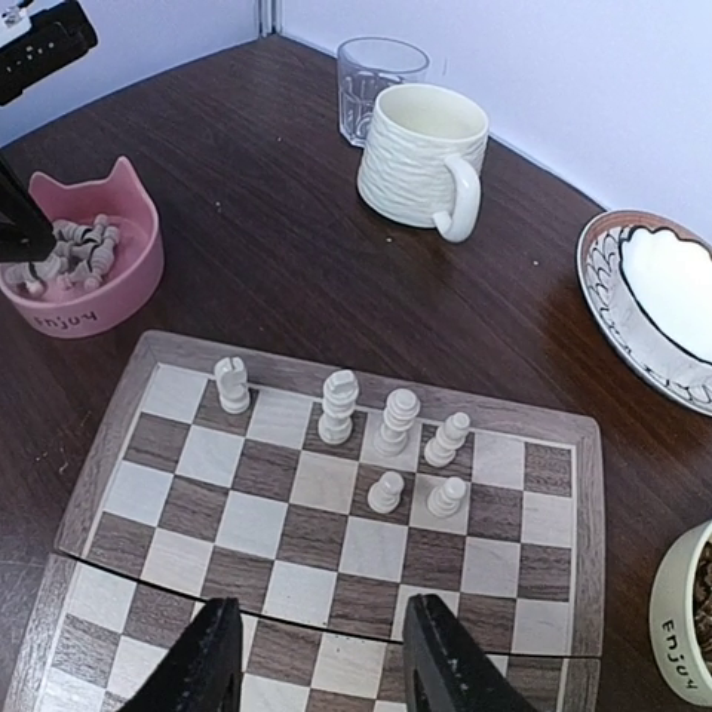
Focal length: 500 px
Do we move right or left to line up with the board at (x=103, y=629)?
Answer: left
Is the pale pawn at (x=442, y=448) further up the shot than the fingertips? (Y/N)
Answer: Y
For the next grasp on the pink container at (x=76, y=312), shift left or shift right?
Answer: left
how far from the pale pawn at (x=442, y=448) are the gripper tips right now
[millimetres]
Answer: 168 mm
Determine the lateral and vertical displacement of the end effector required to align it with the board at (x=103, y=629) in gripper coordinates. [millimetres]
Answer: 104 mm left, 116 mm down
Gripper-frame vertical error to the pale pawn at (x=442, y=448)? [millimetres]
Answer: 57 mm down
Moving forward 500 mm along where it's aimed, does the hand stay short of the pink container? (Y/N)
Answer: N
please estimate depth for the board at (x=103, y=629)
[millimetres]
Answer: 202 mm
